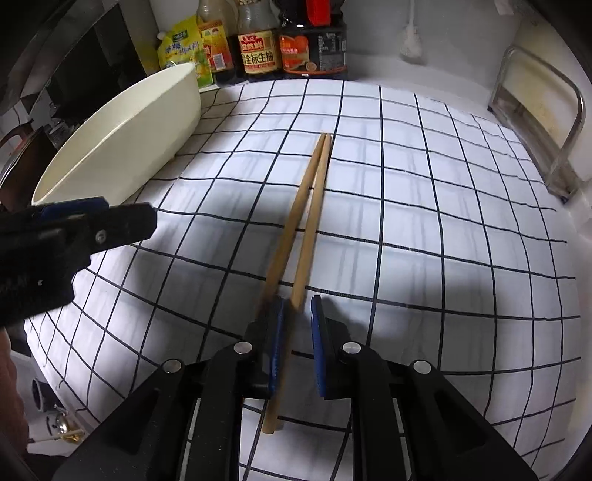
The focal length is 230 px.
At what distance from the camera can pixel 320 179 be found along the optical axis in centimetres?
17.0

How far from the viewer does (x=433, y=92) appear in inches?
10.41

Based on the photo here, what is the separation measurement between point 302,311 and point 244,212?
8.5 centimetres

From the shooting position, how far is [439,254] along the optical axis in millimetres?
135

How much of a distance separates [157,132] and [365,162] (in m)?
0.19

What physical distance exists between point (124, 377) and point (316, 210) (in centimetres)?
18.7

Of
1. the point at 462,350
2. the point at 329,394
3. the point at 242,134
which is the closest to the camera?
the point at 329,394

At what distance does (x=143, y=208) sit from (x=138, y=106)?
37.3cm

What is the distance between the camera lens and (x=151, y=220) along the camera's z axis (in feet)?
0.32

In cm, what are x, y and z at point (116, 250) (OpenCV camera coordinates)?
(-16.8, -0.2, 16.3)

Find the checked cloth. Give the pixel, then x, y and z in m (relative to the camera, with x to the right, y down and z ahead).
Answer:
(426,222), at (0.094, -0.022, 0.147)

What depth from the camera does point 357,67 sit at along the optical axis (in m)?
0.29

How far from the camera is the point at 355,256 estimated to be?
0.14 metres

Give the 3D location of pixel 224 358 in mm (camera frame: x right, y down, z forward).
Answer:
(-25, 36, 69)

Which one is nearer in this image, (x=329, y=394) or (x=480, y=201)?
(x=329, y=394)

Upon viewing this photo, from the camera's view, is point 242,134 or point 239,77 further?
point 239,77

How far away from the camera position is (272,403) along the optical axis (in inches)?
4.00

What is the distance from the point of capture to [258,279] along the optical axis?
0.14 meters
